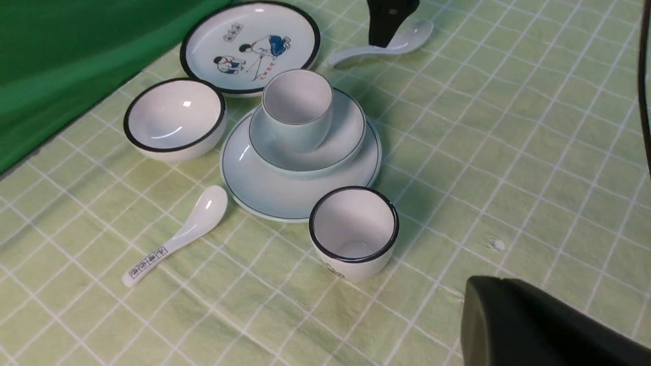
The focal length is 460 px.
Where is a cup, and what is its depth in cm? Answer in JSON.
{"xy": [297, 93], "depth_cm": 48.3}
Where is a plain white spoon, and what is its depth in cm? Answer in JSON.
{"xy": [209, 210], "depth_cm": 48.0}
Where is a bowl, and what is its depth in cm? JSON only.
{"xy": [175, 125], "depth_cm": 54.6}
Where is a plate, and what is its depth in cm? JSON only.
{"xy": [254, 41], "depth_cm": 65.1}
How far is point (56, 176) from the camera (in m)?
0.54
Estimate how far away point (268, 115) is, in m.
0.45
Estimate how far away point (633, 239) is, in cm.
44.8
